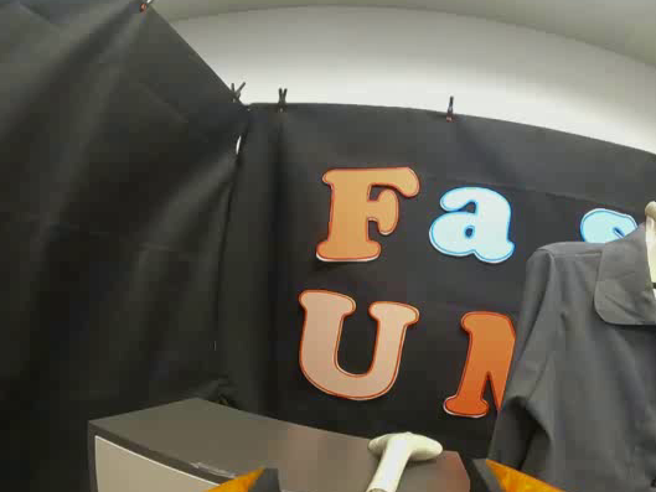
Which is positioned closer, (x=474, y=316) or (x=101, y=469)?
(x=101, y=469)

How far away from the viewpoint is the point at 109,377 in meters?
0.807

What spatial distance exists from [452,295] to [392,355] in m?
0.258

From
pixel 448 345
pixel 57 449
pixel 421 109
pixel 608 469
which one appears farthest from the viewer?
pixel 421 109

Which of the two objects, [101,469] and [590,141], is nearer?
[101,469]

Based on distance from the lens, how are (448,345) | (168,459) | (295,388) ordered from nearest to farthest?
(168,459) → (448,345) → (295,388)

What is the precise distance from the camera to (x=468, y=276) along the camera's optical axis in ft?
3.603

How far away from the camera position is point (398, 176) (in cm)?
124.5

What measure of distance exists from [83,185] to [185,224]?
0.400 metres

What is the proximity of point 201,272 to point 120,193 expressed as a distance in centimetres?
41.6

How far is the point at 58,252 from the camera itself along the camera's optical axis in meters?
0.696

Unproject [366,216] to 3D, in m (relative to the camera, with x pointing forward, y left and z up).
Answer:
(1.225, -0.114, 0.105)

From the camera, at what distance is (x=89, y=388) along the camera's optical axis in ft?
2.435

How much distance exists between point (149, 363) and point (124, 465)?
0.518 m

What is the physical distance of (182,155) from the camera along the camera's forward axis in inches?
42.91

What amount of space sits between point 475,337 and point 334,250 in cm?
50.5

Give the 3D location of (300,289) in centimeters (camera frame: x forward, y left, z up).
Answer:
(121.8, 8.3, -14.8)

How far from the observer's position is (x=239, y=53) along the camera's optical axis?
1741 mm

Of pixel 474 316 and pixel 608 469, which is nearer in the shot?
pixel 608 469

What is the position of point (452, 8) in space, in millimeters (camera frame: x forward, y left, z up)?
(1616, -542, 1390)

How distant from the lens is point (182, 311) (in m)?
1.099

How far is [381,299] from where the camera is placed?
1142 mm

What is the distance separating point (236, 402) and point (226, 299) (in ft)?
1.251
